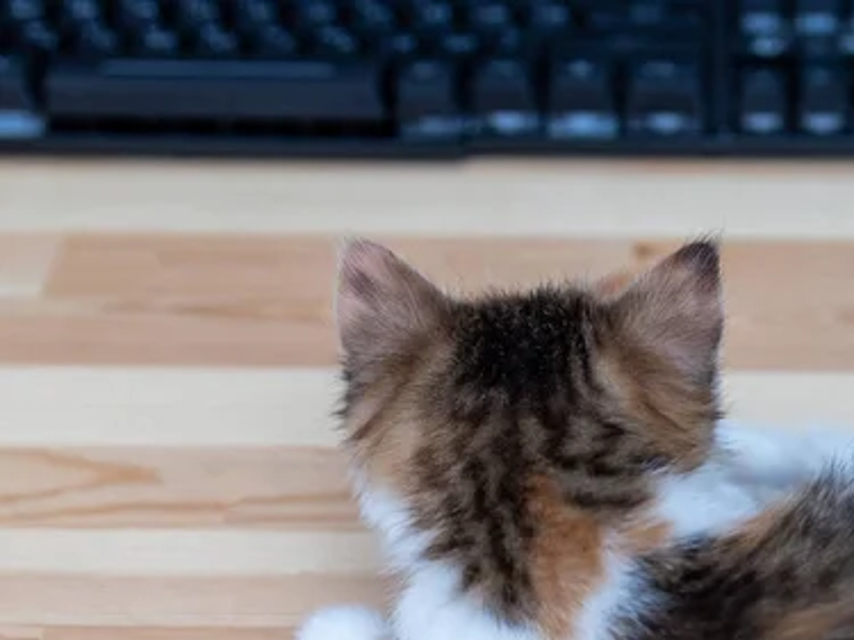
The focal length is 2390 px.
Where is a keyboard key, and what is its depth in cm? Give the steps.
Pixel: (215, 92)
Edges: (46, 87), (379, 92)
Size in the image = √((379 - 46)² + (92 - 87)²) = 333 px
Actual size ≈ 11.3 cm
Distance = focal length × actual size / size in the image = 2390 × 11.3 / 333 = 81.1 cm
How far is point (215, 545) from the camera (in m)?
0.740
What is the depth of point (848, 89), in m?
0.817
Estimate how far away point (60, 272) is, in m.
0.803
